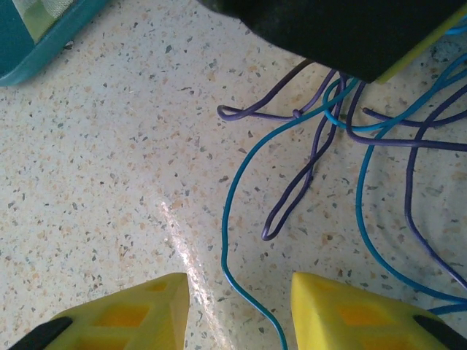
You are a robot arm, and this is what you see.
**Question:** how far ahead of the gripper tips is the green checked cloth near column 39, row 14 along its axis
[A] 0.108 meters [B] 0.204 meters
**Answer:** A

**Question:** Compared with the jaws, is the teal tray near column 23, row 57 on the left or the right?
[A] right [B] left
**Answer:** B

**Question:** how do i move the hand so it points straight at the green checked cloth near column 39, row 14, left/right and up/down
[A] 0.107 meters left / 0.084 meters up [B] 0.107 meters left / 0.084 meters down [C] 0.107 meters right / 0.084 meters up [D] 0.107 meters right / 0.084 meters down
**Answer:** A

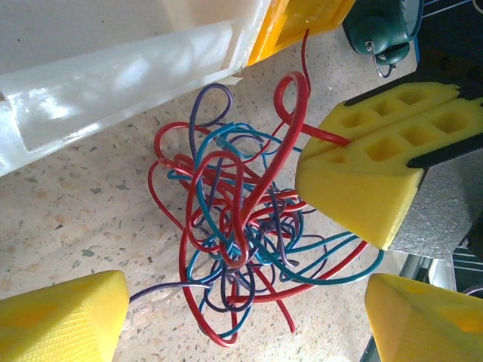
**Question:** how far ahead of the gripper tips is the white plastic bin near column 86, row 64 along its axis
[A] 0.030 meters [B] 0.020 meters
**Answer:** B

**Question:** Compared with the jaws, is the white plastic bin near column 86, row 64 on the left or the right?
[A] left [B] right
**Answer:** A

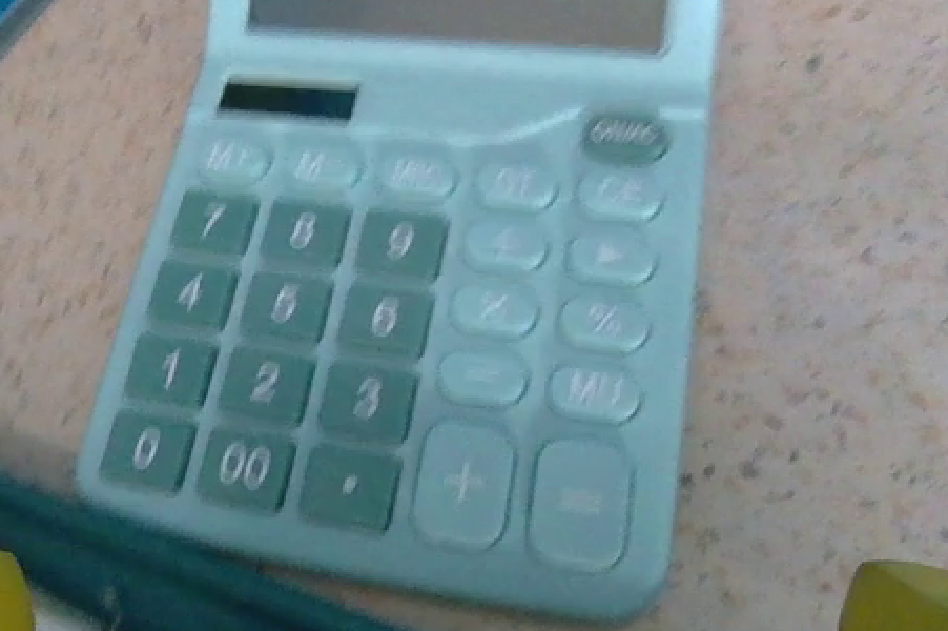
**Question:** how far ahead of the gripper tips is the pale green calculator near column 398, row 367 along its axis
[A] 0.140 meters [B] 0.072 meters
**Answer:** B

